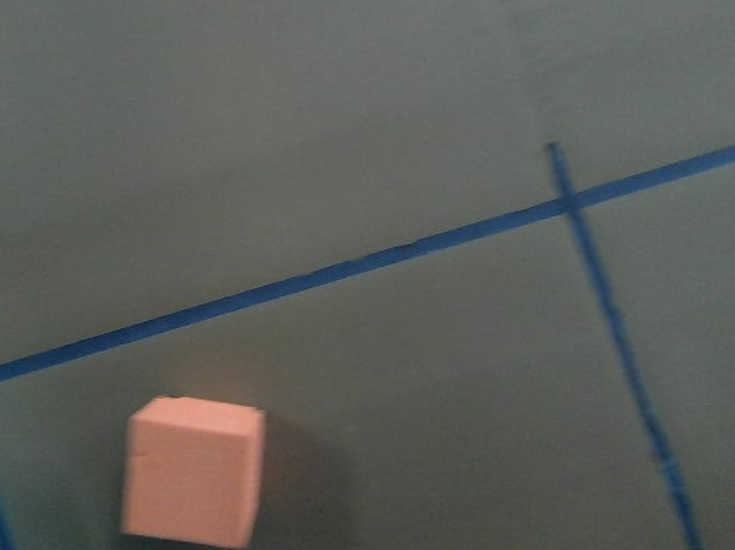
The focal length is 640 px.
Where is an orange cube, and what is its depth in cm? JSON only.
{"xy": [193, 465], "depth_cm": 32.9}
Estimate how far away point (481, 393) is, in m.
0.380
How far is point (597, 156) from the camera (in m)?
0.378
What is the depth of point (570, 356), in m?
0.378
